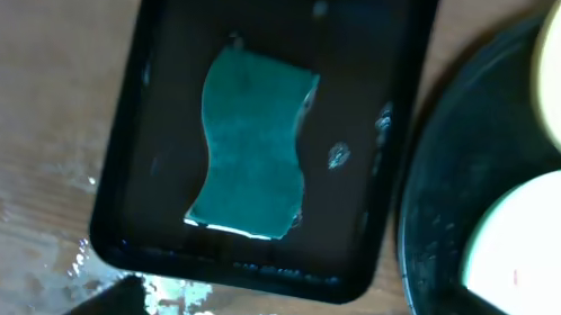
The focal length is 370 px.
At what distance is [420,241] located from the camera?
29.0 centimetres

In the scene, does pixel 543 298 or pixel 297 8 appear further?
pixel 543 298

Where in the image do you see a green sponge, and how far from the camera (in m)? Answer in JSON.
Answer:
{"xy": [251, 146], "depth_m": 0.249}

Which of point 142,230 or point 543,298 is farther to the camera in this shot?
point 543,298

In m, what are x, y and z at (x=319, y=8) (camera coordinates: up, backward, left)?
(0.109, -0.270, -0.029)

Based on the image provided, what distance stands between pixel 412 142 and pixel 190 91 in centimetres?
17.2

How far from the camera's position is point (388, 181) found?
0.890ft

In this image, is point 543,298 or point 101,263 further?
point 543,298

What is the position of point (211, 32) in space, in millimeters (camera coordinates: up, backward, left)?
(87, -259, 48)

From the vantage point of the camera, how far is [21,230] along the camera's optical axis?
25.0cm

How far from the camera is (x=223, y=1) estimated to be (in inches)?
10.21

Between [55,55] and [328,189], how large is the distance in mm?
210

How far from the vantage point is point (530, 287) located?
0.303 meters

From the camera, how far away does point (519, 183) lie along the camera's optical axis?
303mm

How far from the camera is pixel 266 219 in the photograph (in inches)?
9.88

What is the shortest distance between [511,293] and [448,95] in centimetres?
17.7

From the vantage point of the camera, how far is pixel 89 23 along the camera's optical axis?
25.3cm

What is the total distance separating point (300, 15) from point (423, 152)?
0.460 feet
